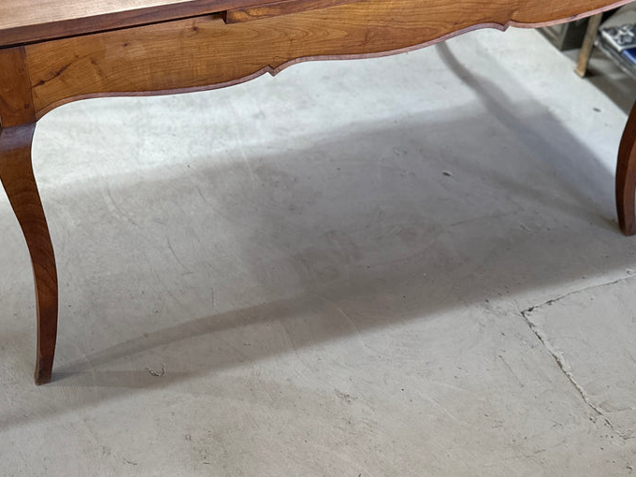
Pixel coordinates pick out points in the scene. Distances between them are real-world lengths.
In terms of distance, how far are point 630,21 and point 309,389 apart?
1685 millimetres

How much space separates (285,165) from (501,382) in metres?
0.76

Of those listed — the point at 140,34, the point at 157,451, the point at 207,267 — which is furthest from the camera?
the point at 207,267

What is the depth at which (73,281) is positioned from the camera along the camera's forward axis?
1.98 meters

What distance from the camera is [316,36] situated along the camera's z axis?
1.48 metres

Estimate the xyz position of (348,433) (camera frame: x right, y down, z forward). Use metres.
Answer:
(0.05, 0.36, 1.78)

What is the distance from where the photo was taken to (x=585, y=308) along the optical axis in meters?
2.06

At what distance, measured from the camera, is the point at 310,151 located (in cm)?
235

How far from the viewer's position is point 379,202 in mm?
2235

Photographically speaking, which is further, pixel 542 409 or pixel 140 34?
pixel 542 409

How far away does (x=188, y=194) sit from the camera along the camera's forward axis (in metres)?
2.20

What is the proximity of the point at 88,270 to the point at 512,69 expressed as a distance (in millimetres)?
1384

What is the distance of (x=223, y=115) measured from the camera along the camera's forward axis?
244 centimetres

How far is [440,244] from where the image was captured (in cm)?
215

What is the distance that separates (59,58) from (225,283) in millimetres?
806

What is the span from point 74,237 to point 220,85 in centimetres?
75

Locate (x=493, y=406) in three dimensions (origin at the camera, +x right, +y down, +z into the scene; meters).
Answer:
(0.33, 0.32, 1.86)

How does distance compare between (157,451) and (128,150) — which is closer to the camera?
(157,451)

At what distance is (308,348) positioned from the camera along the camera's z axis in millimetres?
1907

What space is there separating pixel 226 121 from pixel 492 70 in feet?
2.64

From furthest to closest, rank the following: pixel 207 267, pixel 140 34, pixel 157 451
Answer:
pixel 207 267 → pixel 157 451 → pixel 140 34

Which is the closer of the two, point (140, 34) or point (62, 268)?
point (140, 34)

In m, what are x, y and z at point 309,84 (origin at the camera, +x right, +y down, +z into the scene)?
(-0.03, -0.44, 2.57)
